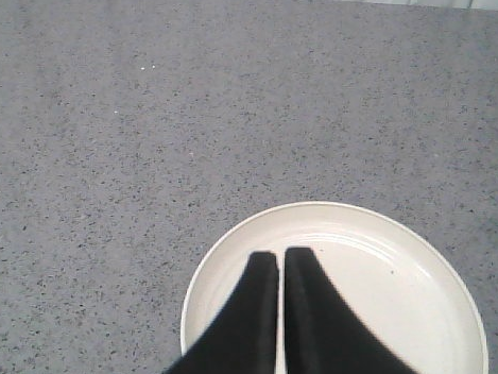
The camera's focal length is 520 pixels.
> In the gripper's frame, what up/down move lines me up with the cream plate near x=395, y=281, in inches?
6.3 in down
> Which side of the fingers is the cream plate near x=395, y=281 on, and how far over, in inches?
3.5 in to the right
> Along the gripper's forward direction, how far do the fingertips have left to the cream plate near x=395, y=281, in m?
0.220 m
